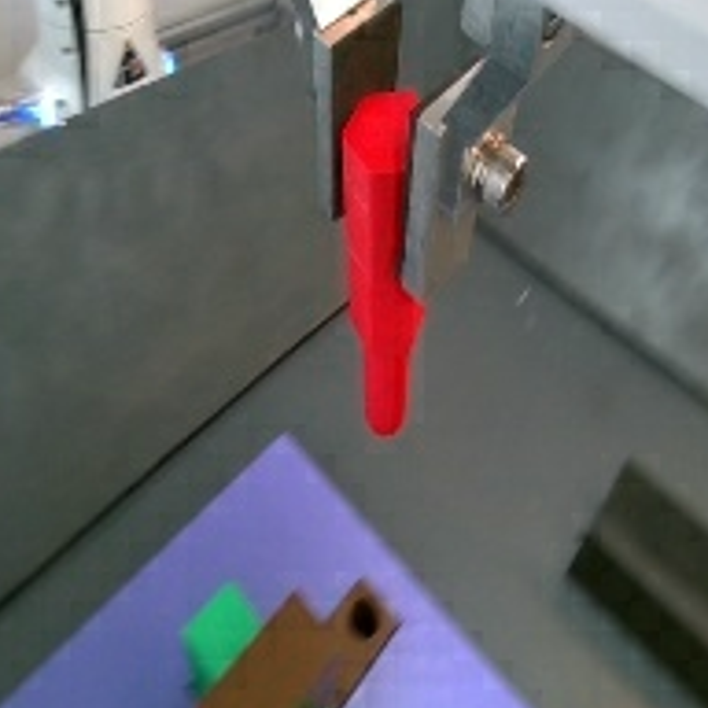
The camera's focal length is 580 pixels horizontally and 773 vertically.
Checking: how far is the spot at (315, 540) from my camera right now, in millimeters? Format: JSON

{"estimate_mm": 382}

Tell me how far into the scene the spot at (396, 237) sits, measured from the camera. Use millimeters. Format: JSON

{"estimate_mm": 141}

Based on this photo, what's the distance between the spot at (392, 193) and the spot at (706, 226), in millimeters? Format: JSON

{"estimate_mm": 566}

